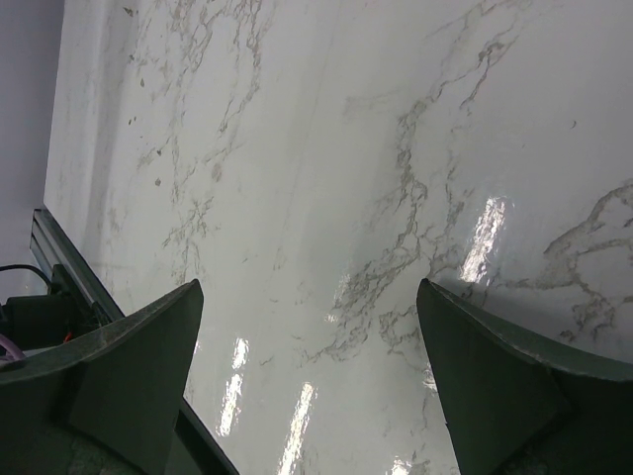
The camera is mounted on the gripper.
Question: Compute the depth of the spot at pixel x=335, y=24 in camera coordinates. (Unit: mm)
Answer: 191 mm

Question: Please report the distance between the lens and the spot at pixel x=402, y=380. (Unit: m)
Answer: 0.160 m

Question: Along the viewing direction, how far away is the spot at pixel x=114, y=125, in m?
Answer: 0.409 m

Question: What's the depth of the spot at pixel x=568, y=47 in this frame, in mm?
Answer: 121 mm

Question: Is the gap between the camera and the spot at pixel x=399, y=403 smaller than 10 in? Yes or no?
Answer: yes

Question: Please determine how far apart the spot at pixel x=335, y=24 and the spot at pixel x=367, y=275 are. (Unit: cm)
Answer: 12.5 cm

